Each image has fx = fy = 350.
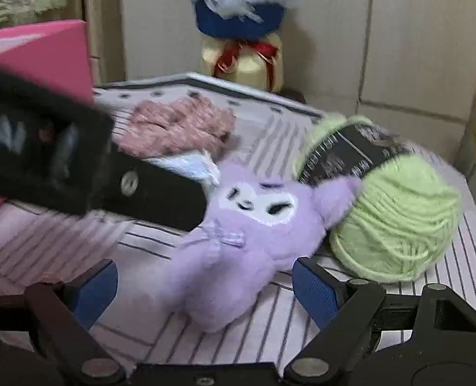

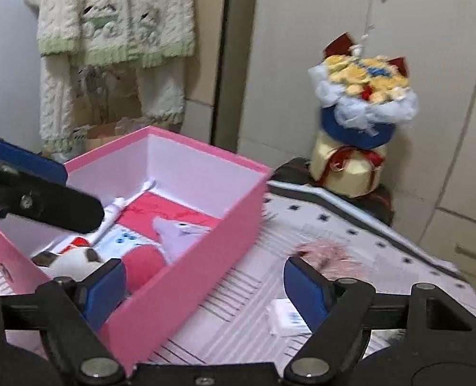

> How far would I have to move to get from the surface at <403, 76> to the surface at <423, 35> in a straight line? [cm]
19.0 centimetres
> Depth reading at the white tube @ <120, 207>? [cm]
50.7 centimetres
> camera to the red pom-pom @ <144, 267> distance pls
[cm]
35.8 centimetres
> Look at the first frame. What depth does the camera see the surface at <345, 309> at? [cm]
8.5 centimetres
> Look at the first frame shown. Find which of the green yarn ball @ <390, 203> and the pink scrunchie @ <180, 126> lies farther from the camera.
the pink scrunchie
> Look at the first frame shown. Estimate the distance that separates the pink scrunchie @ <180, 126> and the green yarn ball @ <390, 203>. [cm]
18.4 centimetres
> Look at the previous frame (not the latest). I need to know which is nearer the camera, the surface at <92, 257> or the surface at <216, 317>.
the surface at <216, 317>
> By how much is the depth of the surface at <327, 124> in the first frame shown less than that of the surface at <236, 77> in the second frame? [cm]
105.3 centimetres
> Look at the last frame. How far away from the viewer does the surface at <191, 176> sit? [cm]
52.0 centimetres
